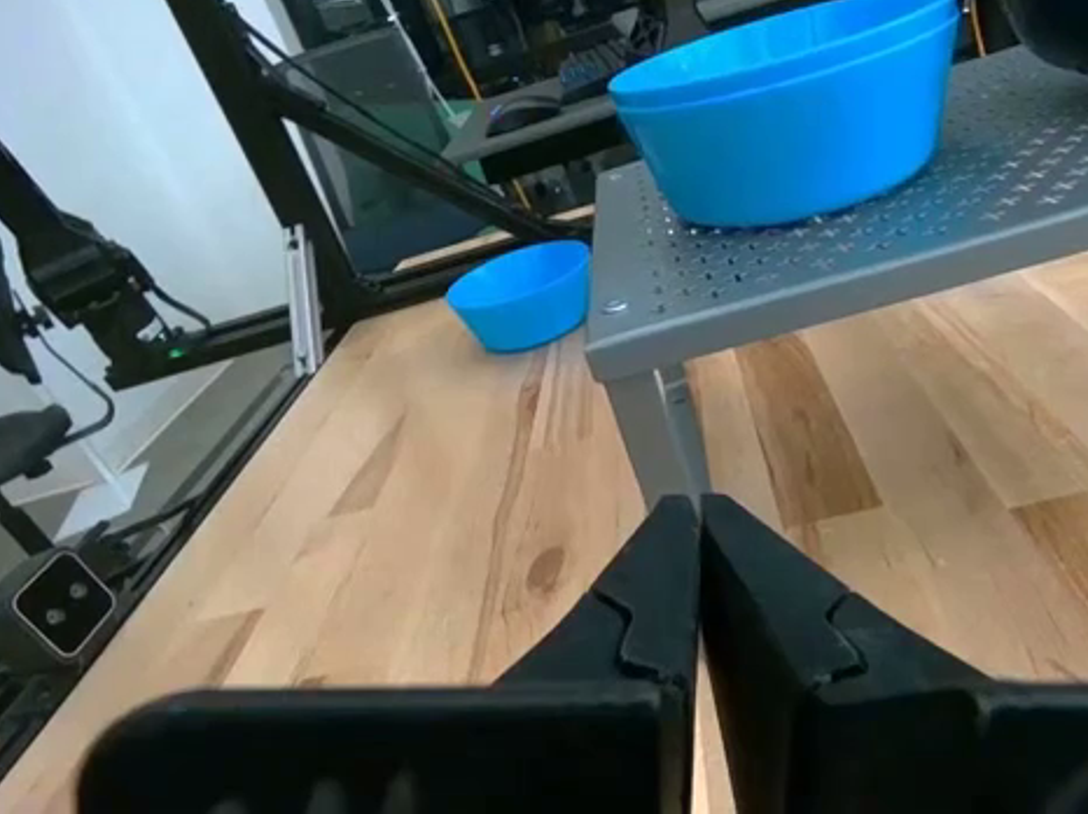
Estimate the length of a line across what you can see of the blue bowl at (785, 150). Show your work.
Real size ≈ 9.6 cm
Edges: (654, 177), (941, 101)
Apparent size = √((941 - 654)² + (177 - 101)²) = 297 px
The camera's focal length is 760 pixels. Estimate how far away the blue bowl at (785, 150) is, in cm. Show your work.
Depth = focal length · real size / apparent size = 760 · 9.6 / 297 = 24.6 cm
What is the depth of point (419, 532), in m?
0.41
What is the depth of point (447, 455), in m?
0.48
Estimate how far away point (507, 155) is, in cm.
111.2
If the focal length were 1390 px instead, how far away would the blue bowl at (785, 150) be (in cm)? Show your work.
Depth = focal length · real size / apparent size = 1390 · 9.6 / 297 = 44.9 cm
